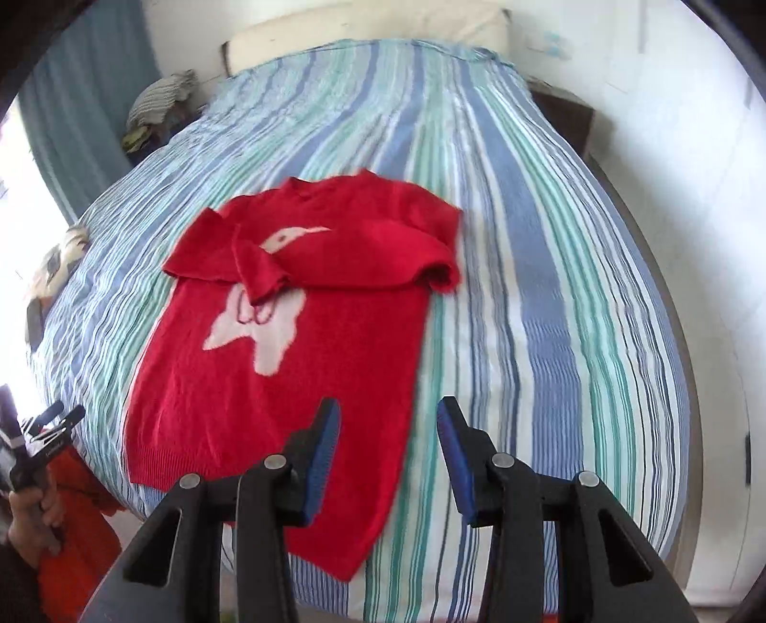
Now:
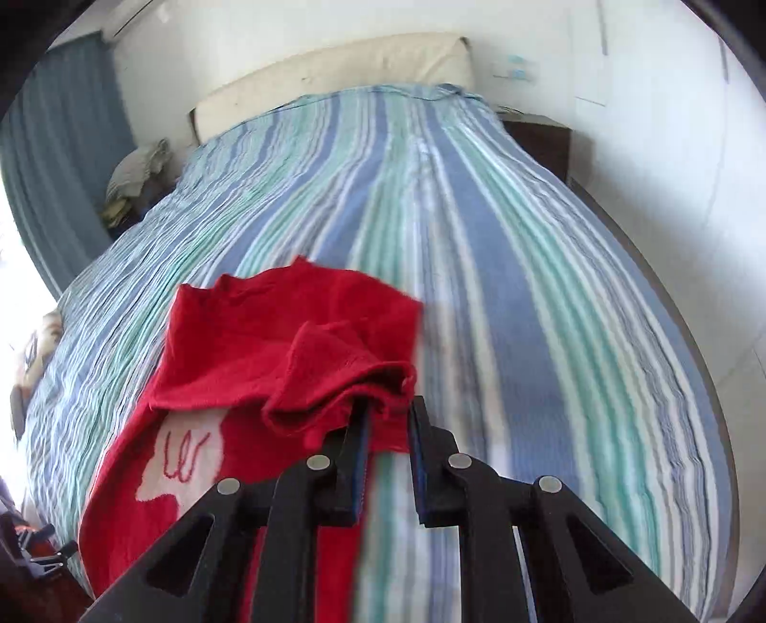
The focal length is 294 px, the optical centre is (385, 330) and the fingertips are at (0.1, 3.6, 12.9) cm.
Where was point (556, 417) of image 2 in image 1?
[553, 291]
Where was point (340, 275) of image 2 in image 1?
[399, 184]
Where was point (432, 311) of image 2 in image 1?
[469, 214]
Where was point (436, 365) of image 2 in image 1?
[472, 247]
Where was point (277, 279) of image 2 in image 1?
[343, 184]
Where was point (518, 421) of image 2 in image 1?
[527, 288]
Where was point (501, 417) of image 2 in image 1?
[516, 283]
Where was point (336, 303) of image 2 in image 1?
[398, 203]
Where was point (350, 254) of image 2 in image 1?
[404, 172]
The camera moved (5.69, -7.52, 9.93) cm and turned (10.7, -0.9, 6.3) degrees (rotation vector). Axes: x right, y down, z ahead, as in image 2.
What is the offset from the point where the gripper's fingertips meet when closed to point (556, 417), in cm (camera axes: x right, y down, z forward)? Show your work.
Match in image 1: (553, 291)
Lens distortion: too large to triangulate
Depth by eye ≈ 18.2 cm
Right of the camera ≈ 12.5 cm
Down from the camera ≈ 6.3 cm
From the fingertips = (right, down, depth) - fingertips = (12.5, 6.3, 18.2) - (0.1, 3.6, 12.9) = (12.4, 2.7, 5.3) cm
Would the fingertips close on that exact spot? no
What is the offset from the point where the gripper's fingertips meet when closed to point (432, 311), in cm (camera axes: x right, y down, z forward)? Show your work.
Match in image 1: (469, 214)
Lens distortion: too large to triangulate
Depth by eye ≈ 26.9 cm
Right of the camera = (x - centre x) * depth / focal length = (432 - 385) * 26.9 / 294 = 4.3 cm
Down from the camera = (y - centre y) * depth / focal length = (311 - 330) * 26.9 / 294 = -1.7 cm
From the fingertips = (right, down, depth) - fingertips = (4.3, -1.7, 26.9) - (0.1, 3.6, 12.9) = (4.2, -5.3, 14.0) cm
Would the fingertips close on that exact spot? no
